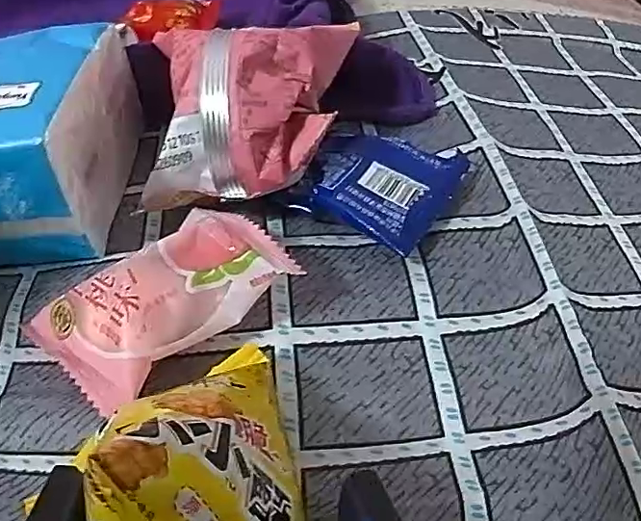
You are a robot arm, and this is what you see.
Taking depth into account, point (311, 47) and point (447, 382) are 0.12 metres apart.
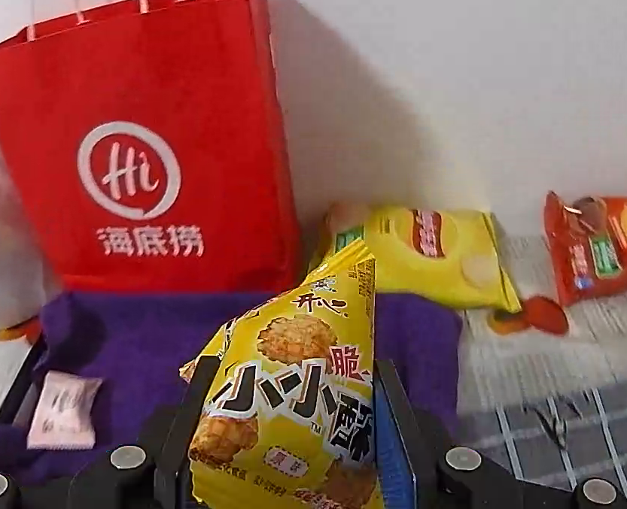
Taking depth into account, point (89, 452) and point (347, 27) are 0.40 metres apart.
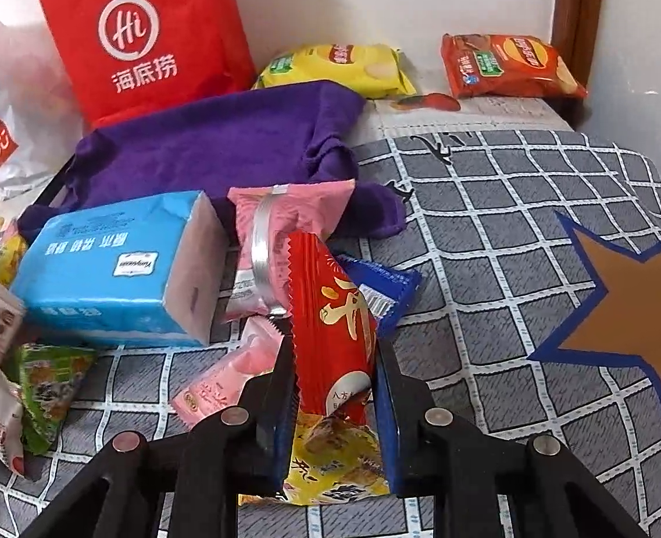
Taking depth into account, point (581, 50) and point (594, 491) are 0.58 metres apart.
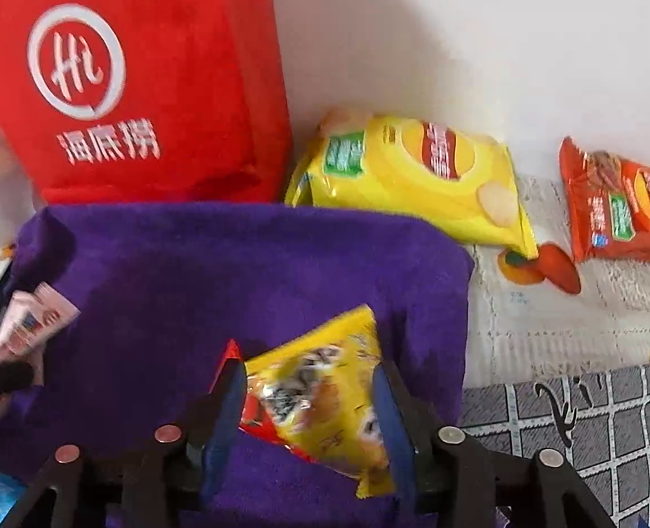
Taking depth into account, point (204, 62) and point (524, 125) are 0.28 metres apart.
